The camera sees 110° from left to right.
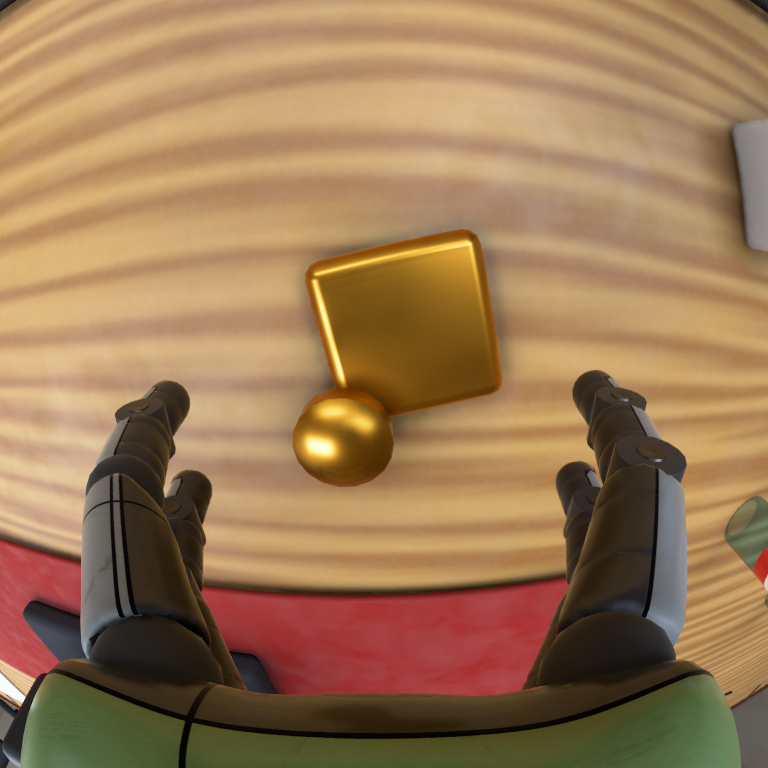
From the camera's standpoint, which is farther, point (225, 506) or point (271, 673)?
point (271, 673)

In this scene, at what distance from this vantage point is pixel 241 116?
0.169 m

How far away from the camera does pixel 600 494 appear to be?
70 mm

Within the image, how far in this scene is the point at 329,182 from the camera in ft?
0.603

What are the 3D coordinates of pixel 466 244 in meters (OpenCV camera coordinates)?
(0.039, -0.066, 0.179)

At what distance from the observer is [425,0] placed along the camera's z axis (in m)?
0.145

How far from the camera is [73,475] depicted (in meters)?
0.247

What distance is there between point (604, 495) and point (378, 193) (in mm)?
173

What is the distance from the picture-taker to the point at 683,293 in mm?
203

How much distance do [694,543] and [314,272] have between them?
0.407 m

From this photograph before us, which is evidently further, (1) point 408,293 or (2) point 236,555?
(2) point 236,555

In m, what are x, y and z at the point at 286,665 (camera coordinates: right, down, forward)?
(-0.094, 0.271, 0.311)

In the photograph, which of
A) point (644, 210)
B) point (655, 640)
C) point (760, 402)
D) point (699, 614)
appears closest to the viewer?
point (655, 640)

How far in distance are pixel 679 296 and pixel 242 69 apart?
0.292 meters

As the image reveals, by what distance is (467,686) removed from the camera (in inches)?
13.01

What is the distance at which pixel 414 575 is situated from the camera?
0.277m

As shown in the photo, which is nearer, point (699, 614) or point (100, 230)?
point (100, 230)

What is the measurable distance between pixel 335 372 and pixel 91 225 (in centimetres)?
17.9

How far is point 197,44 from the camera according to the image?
0.490 ft

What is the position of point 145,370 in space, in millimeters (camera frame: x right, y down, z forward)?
(-148, -8, 218)

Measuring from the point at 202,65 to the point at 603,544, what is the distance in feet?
0.862

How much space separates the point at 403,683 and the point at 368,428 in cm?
31.1

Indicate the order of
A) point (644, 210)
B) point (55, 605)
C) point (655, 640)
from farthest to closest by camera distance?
point (55, 605) > point (644, 210) > point (655, 640)
